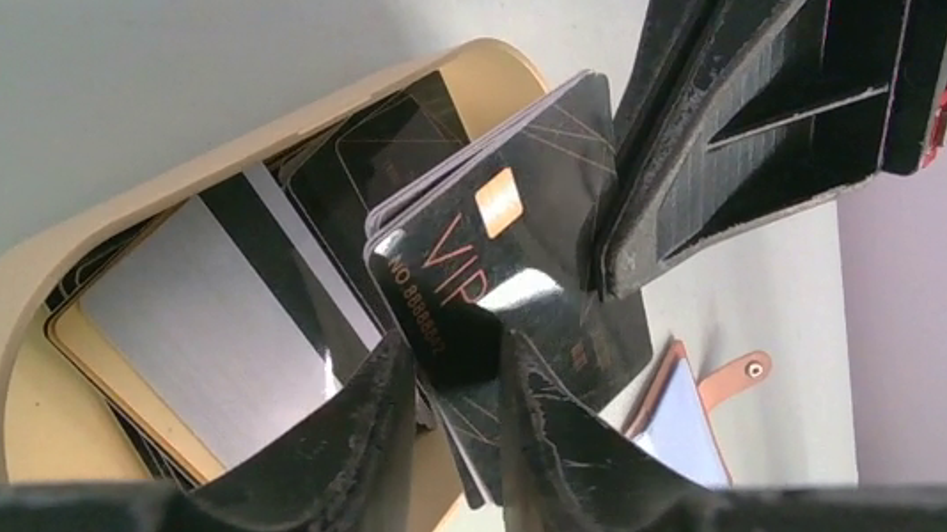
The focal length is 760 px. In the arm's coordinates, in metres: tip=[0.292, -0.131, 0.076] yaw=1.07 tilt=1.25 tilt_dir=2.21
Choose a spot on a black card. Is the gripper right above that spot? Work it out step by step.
Black card: pixel (477, 259)
Going straight down, the gripper lands at: (283, 352)
Offset right in the image ≈ -0.011 m (measured parallel to the ground, though from here the point appears right of the landing spot)
Offset up in the image ≈ 0.014 m
Image right, in the arm's axes = (cos(yaw), sin(yaw)) = (cos(1.07), sin(1.07)) = (0.480, 0.877)
Image up, in the arm's axes = (-sin(yaw), cos(yaw)) = (-0.877, 0.480)
Move = offset right × image right + offset up × image up = -0.011 × (0.480, 0.877) + 0.014 × (-0.877, 0.480) = (-0.018, -0.003) m
New position = tip + move = (0.292, -0.131) + (-0.018, -0.003) = (0.274, -0.134) m
Distance to move = √((-0.018)² + (-0.003)²) = 0.018 m
Lined up (within 0.02 m)? 0.018 < 0.02, so yes
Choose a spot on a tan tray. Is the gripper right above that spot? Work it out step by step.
Tan tray: pixel (48, 419)
Going straight down, the gripper lands at: (283, 352)
Offset right in the image ≈ -0.047 m
Offset up in the image ≈ -0.014 m
Image right, in the arm's axes = (cos(yaw), sin(yaw)) = (cos(1.07), sin(1.07)) = (0.480, 0.877)
Image up, in the arm's axes = (-sin(yaw), cos(yaw)) = (-0.877, 0.480)
Move = offset right × image right + offset up × image up = -0.047 × (0.480, 0.877) + (-0.014) × (-0.877, 0.480) = (-0.010, -0.048) m
New position = tip + move = (0.292, -0.131) + (-0.010, -0.048) = (0.282, -0.179) m
Distance to move = √((-0.010)² + (-0.048)²) = 0.049 m
Lined up (within 0.02 m)? 0.049 ≥ 0.02, so no
